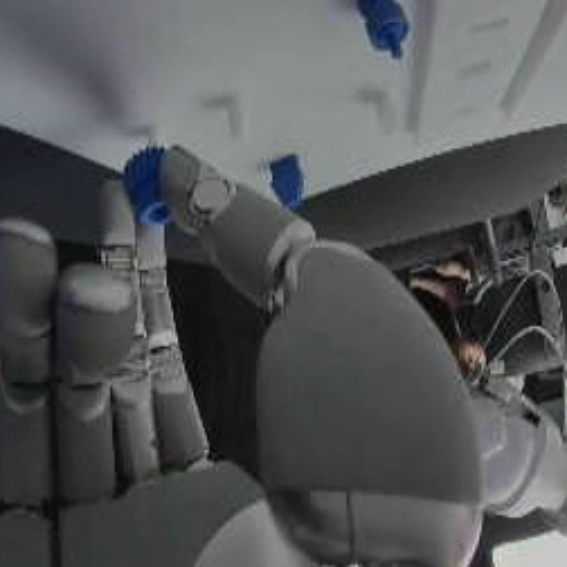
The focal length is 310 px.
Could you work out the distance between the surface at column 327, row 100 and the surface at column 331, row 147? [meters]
Just about 0.050 meters.
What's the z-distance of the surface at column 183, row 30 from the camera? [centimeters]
8.5 centimeters, roughly.
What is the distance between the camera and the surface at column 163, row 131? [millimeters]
Roughly 132 millimeters from the viewpoint.
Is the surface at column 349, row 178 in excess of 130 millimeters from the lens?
yes
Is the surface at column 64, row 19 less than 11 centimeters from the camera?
yes
